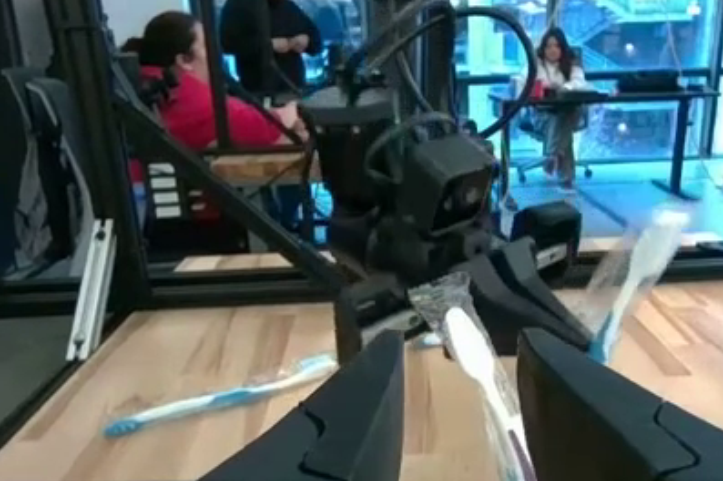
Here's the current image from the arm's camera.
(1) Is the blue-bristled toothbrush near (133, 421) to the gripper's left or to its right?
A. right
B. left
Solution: B
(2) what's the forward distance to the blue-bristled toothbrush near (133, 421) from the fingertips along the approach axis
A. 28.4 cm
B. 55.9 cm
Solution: A
